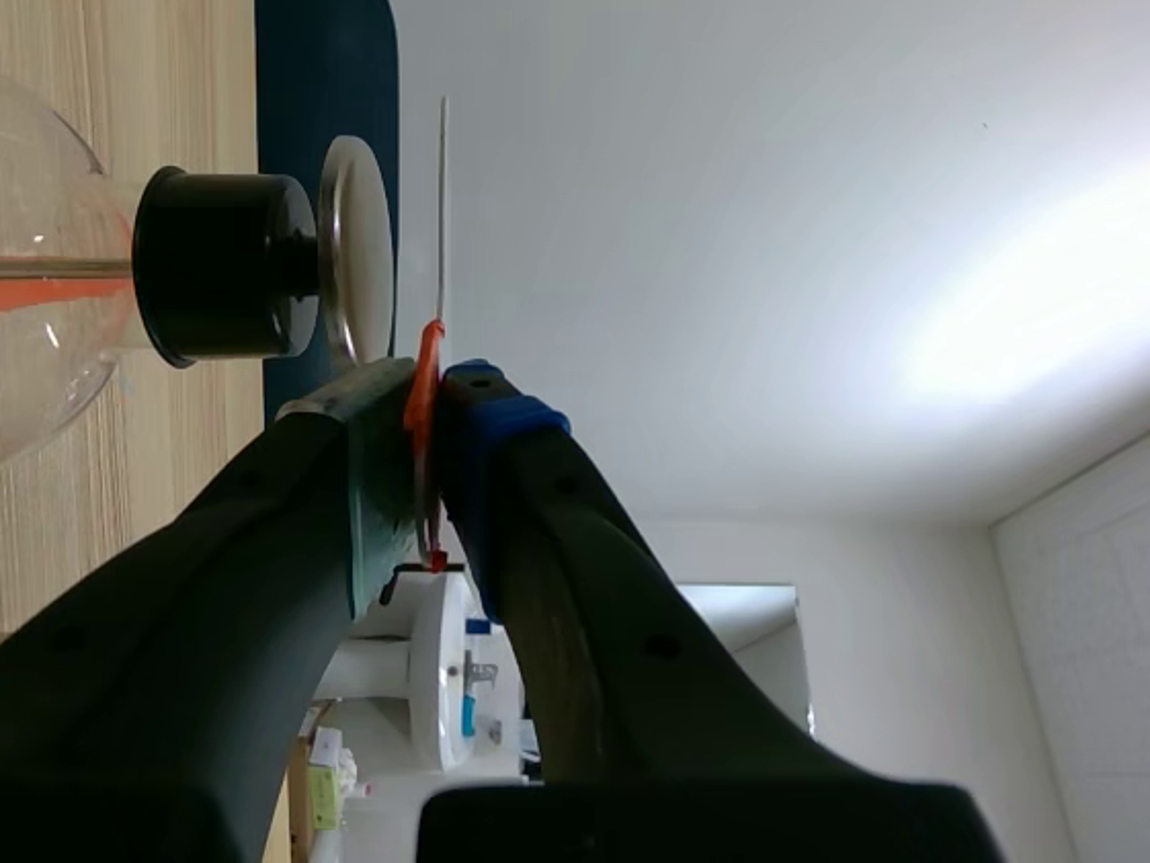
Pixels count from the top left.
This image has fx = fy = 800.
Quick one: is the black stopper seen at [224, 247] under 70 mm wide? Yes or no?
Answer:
Yes
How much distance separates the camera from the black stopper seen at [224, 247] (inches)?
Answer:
Depth: 6 in.
